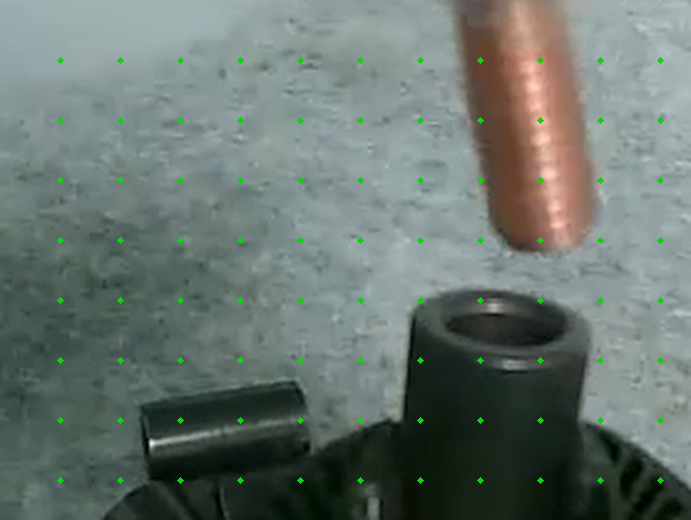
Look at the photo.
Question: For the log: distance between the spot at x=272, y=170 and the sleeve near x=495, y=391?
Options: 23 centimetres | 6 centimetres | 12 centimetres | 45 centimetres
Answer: 23 centimetres

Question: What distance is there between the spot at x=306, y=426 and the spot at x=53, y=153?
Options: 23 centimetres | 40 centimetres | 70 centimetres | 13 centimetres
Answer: 13 centimetres

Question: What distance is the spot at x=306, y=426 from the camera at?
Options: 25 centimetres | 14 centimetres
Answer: 25 centimetres

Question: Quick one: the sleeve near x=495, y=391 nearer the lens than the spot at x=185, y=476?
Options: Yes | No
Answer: Yes

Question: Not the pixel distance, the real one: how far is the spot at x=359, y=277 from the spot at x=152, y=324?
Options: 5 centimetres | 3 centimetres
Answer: 5 centimetres

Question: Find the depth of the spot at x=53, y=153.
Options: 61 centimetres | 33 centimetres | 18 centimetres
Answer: 33 centimetres

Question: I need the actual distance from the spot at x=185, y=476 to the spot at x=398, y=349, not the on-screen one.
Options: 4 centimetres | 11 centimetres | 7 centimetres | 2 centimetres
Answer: 7 centimetres

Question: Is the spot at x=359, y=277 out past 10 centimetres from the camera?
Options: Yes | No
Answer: Yes

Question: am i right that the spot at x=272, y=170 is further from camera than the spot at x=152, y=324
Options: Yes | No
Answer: Yes

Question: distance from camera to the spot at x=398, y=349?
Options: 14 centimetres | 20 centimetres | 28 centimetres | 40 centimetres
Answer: 28 centimetres

